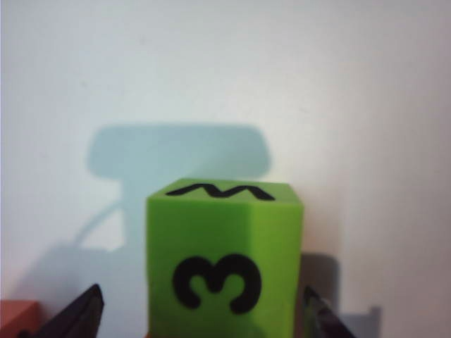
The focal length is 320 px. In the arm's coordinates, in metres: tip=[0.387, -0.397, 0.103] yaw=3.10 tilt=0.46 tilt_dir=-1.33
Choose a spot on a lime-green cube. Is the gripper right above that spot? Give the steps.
Lime-green cube: at (224, 237)
Spot straight below the gripper: (207, 283)
Offset right in the image ≈ 0.005 m
Offset up in the image ≈ 0.015 m
Image right, in the arm's axes = (cos(yaw), sin(yaw)) = (cos(3.10), sin(3.10)) = (-0.999, 0.042)
Image up, in the arm's axes = (-sin(yaw), cos(yaw)) = (-0.042, -0.999)
Move = offset right × image right + offset up × image up = 0.005 × (-0.999, 0.042) + 0.015 × (-0.042, -0.999) = (-0.006, -0.015) m
Goal = tip + move = (0.387, -0.397) + (-0.006, -0.015) = (0.381, -0.412) m
Distance to move = √((-0.006)² + (-0.015)²) = 0.016 m
Lined up (within 0.02 m)? 0.016 < 0.02, so yes
